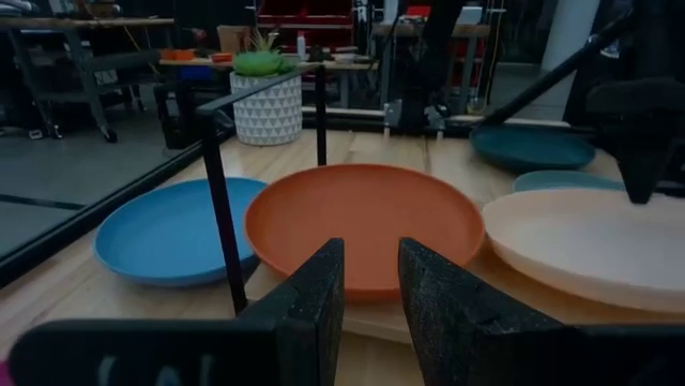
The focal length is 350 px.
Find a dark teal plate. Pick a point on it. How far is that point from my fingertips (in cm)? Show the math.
Where the fingertips would meet: at (377, 257), depth ≈ 11.0 cm
Dark teal plate: at (524, 149), depth ≈ 63.9 cm
Forward = object depth − fingertip depth = 63.9 − 11.0 = 52.9 cm
Right of the fingertips ≈ 32.4 cm
Down from the fingertips ≈ -10.6 cm
Straight-line distance = √(forward² + right² + down²) = √(52.9² + 32.4² + (-10.6)²) = 62.9 cm
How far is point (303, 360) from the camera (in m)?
0.049
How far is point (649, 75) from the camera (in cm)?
29.2
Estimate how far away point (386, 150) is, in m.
0.630
